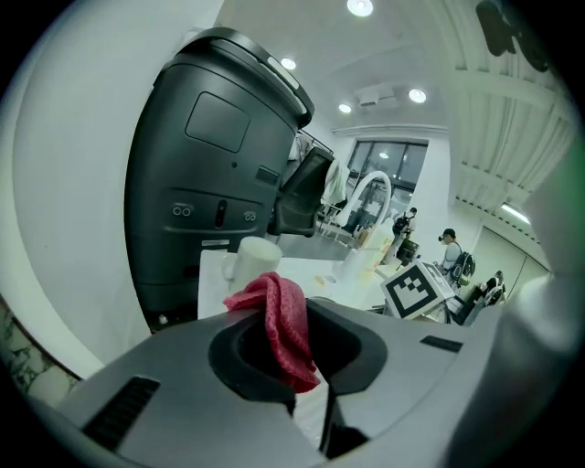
[request] What's the depth to point column 269, row 199? Answer in a sentence.
[reply] The distance between the lens and point column 269, row 199 is 54.7 cm.
[request] How much farther off is point column 396, row 159 than point column 304, row 228? Answer in a sentence.
[reply] The depth gap between point column 304, row 228 and the farther point column 396, row 159 is 353.6 cm.
[request] Which one is deeper in the image, point column 239, row 239 or point column 299, row 226? Answer in a sentence.
[reply] Checking point column 299, row 226 against point column 239, row 239, the farther from the camera turns out to be point column 299, row 226.
[request] Find the distance between point column 299, row 226 and point column 243, row 131. Answer in a sentence.
[reply] The distance from point column 299, row 226 to point column 243, row 131 is 77.8 cm.
